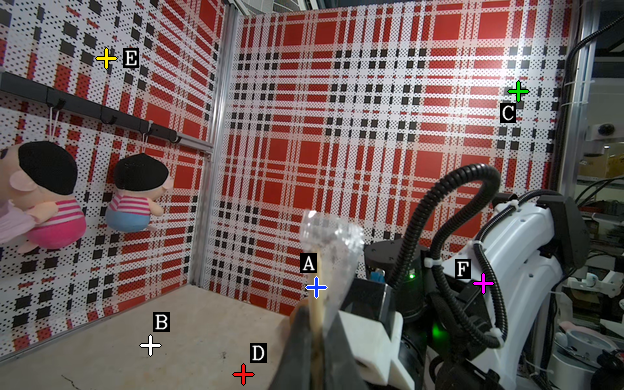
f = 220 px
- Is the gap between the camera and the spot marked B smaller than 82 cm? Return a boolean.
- True
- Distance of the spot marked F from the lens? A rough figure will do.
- Approximately 27 cm.
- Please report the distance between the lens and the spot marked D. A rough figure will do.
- Approximately 43 cm.
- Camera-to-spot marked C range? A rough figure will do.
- Approximately 58 cm.
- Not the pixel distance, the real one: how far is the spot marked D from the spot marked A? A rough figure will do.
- Approximately 49 cm.
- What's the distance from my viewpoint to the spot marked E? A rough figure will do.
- Approximately 48 cm.
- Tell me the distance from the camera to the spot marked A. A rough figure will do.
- Approximately 7 cm.
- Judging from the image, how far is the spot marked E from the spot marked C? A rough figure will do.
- Approximately 100 cm.
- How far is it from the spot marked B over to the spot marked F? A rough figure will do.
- Approximately 61 cm.
